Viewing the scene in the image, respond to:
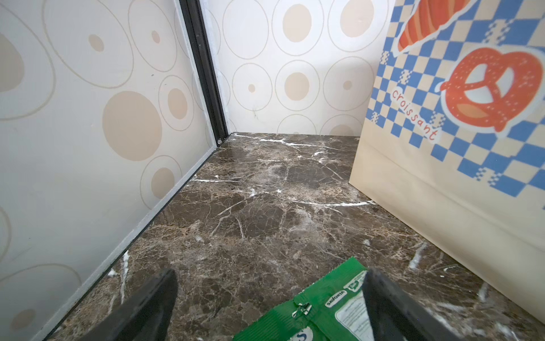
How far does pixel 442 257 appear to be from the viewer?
20.2 centimetres

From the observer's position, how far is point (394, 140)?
20.9 centimetres

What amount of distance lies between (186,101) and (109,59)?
165mm

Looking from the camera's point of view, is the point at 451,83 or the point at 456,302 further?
the point at 456,302

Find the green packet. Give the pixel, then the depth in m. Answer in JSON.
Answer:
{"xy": [321, 307], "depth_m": 0.158}

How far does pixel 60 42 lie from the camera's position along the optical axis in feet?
0.722

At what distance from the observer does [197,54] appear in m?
0.431

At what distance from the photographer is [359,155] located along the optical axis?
0.271m

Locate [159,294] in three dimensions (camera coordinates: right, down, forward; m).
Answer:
(-0.046, 0.049, 0.080)

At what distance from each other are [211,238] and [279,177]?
5.78 inches

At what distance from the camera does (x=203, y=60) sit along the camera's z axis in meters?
0.438

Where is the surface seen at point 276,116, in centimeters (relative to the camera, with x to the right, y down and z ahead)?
(1.5, -12.9, 49.4)

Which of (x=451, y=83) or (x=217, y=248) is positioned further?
(x=217, y=248)

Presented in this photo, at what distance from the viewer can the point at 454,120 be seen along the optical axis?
0.495 feet

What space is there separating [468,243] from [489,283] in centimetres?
4.3

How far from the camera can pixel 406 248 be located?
0.214 meters

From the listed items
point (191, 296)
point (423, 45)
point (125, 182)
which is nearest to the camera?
point (423, 45)

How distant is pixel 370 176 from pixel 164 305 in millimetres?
258
